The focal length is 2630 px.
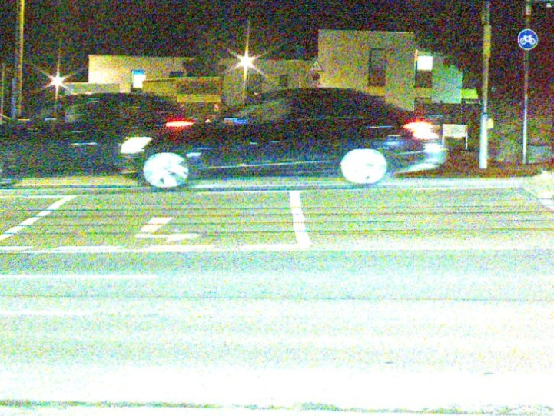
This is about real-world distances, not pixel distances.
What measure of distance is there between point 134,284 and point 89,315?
274 cm

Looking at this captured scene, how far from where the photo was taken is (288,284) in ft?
65.2

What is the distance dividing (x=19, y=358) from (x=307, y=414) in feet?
9.60

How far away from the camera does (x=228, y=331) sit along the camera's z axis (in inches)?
645

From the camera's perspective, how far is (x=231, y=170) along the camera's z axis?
36.8 metres

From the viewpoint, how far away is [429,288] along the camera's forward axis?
19.4 metres

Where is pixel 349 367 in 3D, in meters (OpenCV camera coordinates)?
(0.40, 0.88, 14.61)

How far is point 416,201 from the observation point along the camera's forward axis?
3245 centimetres

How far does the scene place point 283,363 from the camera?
14.6 metres

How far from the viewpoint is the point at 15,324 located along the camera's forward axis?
16.8 metres

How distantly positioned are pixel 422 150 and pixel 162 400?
23.6 meters

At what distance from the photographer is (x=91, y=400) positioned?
1300 cm

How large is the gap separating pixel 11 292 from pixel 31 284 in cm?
76

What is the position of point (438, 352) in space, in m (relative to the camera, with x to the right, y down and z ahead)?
(0.94, 0.83, 15.35)

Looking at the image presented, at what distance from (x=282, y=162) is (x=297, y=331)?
67.0 ft

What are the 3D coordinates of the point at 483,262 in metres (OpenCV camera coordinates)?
(1.72, 0.45, 21.93)

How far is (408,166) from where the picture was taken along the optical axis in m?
36.5

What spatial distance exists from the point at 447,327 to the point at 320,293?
8.61 ft
